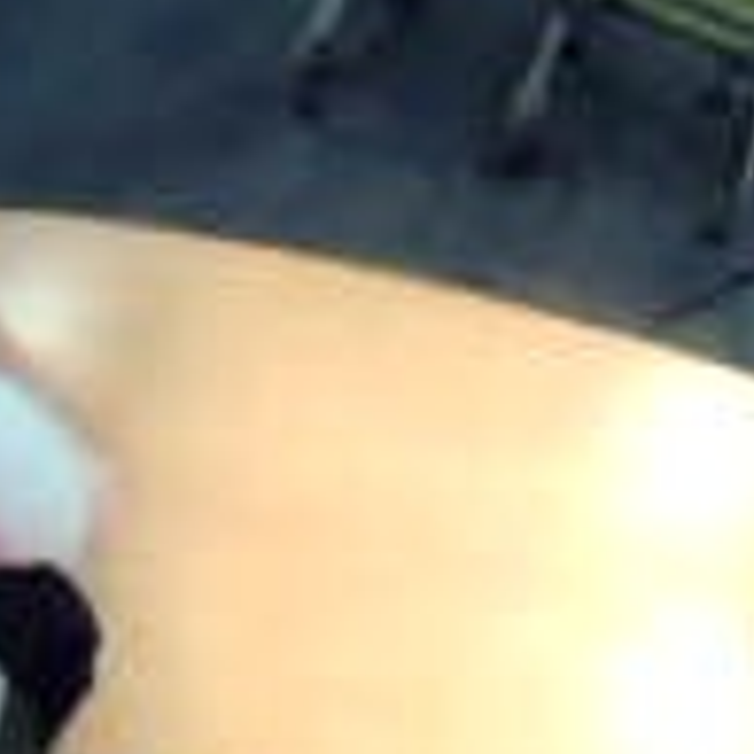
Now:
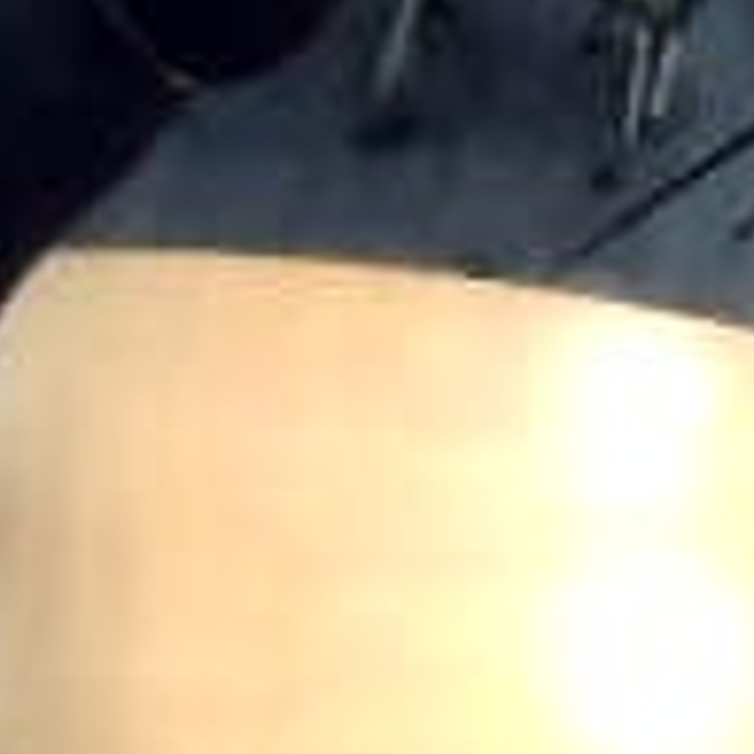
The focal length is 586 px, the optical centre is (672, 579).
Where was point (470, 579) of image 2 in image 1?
[625, 613]
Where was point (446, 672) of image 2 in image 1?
[595, 692]
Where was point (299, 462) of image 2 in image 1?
[488, 488]
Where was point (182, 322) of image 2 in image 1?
[386, 340]
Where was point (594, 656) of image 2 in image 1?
[720, 695]
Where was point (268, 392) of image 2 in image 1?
[464, 420]
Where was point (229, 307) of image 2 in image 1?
[431, 334]
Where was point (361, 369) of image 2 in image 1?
[549, 413]
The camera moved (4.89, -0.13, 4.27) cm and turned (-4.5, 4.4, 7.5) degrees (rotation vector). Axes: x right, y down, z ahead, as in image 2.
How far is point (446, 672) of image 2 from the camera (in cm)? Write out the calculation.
Same point in image 1: (595, 692)
Lens distortion: too large to triangulate
Estimated depth ≈ 26.8 cm
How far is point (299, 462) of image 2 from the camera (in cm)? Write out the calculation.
Same point in image 1: (488, 488)
Lens distortion: too large to triangulate
Estimated depth ≈ 24.4 cm
